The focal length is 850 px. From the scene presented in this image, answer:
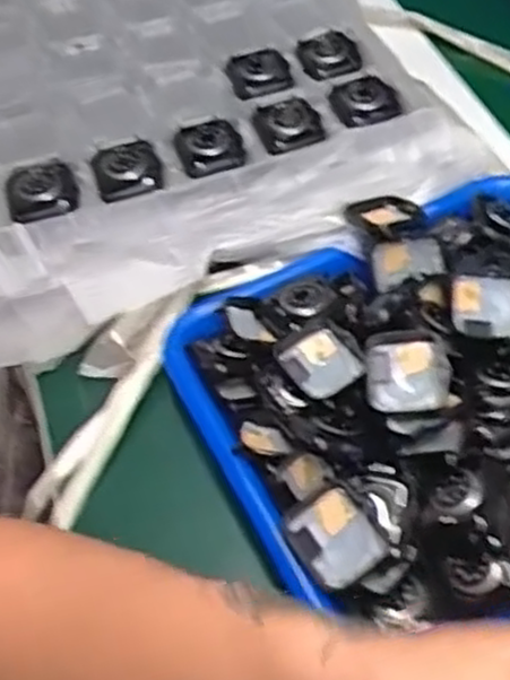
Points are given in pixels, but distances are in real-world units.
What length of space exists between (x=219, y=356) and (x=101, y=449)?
7.8cm

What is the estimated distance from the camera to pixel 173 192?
18.83 inches

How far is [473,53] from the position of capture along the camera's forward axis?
665 millimetres

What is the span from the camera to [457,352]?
0.422 meters

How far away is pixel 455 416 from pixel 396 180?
0.166m

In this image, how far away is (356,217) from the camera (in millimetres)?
490

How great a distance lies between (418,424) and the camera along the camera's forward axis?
1.311ft

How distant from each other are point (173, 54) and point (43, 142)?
0.358 feet

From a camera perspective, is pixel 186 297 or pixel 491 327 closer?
pixel 491 327

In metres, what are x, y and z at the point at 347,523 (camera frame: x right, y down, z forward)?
(0.041, 0.081, 0.377)

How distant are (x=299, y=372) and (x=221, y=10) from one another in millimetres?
293

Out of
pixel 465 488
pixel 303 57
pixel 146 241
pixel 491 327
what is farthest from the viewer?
pixel 303 57

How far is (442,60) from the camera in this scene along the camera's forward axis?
680 mm

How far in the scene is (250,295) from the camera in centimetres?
48.1

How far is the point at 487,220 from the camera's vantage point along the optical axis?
48.1 cm

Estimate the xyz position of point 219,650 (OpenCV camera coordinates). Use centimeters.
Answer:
(-1.2, 11.0, 30.5)

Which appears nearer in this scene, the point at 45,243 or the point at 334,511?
the point at 334,511

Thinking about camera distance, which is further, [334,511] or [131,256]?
[131,256]

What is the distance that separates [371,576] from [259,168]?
23.6 cm

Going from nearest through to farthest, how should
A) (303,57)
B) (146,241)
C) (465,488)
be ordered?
(465,488) → (146,241) → (303,57)

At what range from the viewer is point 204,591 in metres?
0.319

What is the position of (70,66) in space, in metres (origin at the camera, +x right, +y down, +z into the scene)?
(-0.123, -0.184, 0.580)

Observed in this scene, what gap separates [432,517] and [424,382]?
69mm
